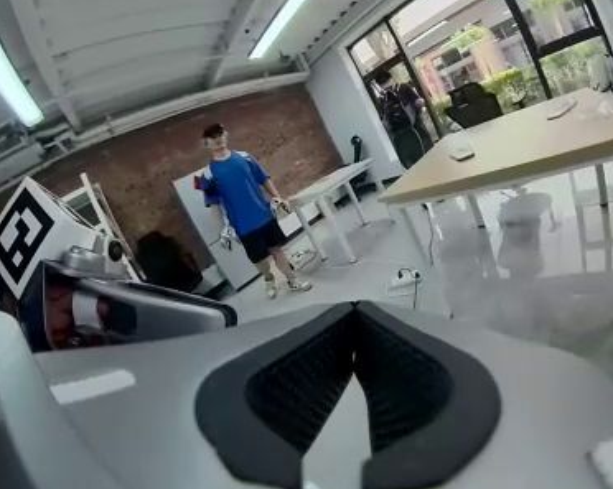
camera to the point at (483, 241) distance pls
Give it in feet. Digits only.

4.6

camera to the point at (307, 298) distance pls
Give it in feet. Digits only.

6.9

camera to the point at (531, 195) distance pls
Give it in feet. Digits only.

4.6

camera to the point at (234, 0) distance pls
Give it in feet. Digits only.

5.6

